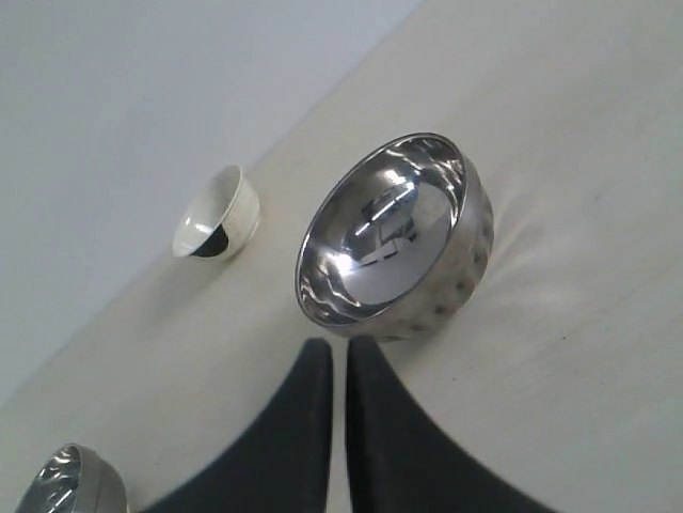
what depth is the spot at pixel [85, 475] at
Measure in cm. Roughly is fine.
44 cm
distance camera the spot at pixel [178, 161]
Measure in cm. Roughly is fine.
71 cm
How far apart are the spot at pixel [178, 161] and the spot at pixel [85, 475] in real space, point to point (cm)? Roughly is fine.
40 cm
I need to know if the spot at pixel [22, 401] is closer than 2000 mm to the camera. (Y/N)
Y
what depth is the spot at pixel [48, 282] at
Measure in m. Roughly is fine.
0.82 m
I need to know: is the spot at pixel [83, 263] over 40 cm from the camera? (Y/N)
Y
